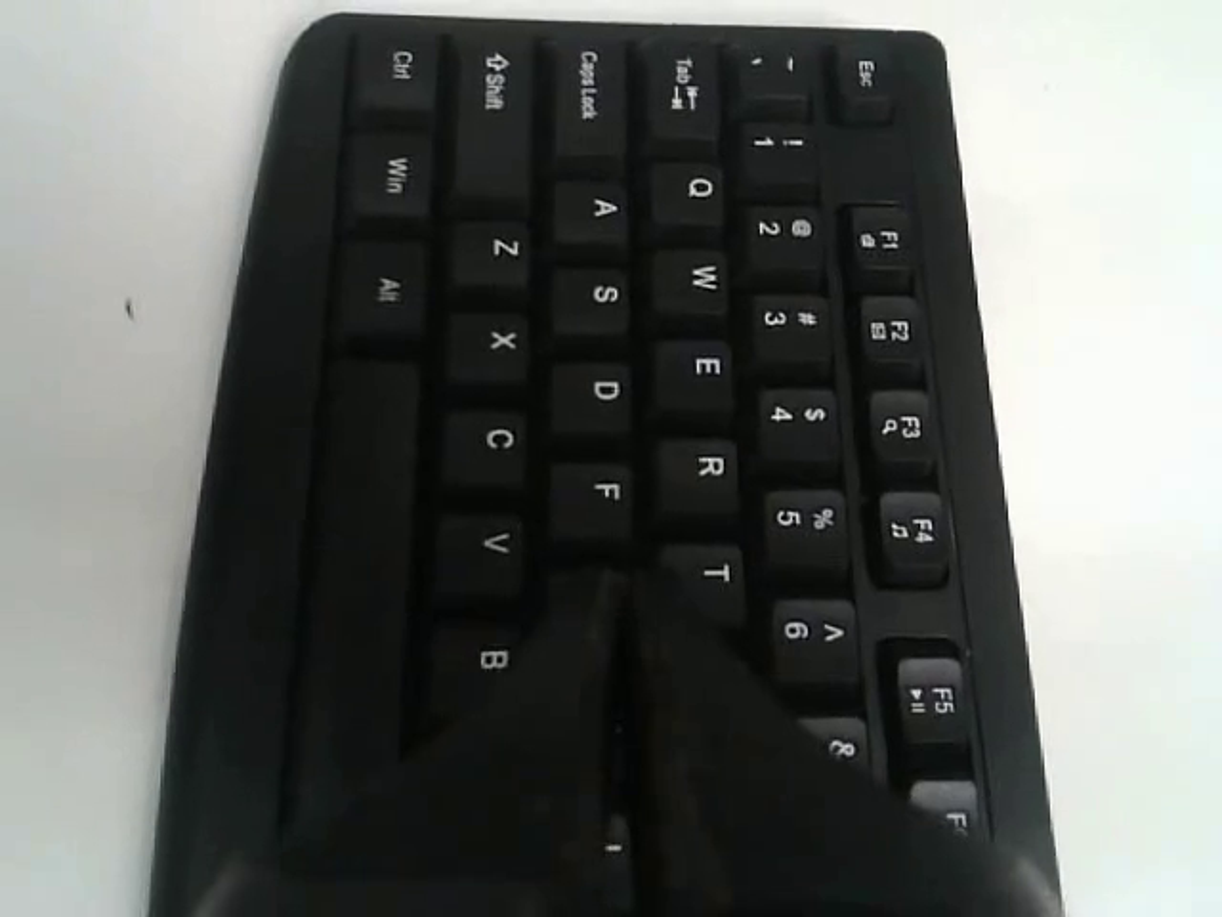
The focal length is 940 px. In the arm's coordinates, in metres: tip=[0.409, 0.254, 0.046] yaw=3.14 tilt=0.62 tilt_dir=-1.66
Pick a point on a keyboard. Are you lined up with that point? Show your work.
Keyboard: pixel (600, 295)
Spot straight below the gripper: (598, 681)
Gap right in the image ≈ -0.001 m
Gap up in the image ≈ 0.070 m
Image right, in the arm's axes = (cos(yaw), sin(yaw)) = (cos(3.14), sin(3.14)) = (-1.000, 0.002)
Image up, in the arm's axes = (-sin(yaw), cos(yaw)) = (-0.002, -1.000)
Move = gap right × image right + gap up × image up = -0.001 × (-1.000, 0.002) + 0.070 × (-0.002, -1.000) = (0.001, -0.070) m
Target = tip + move = (0.409, 0.254) + (0.001, -0.070) = (0.410, 0.184) m
Length of the move = √(0.001² + (-0.070)²) = 0.070 m
Lined up (within 0.02 m)? 0.070 ≥ 0.02, so no
